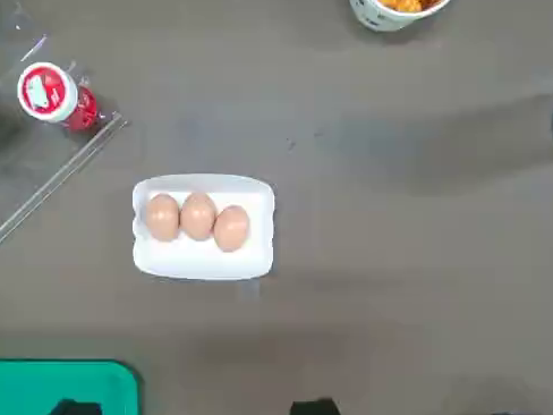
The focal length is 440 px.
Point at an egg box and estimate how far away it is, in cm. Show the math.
Location: (181, 259)
Opposite edges: (133, 226), (273, 226)
Size in the image = 273 - 133 = 140 px
True size ≈ 17.3 cm
Depth = focal length · true size / size in the image = 440 · 17.3 / 140 = 54.4 cm
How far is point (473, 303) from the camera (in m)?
0.570
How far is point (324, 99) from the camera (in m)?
0.531
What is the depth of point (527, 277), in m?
0.563
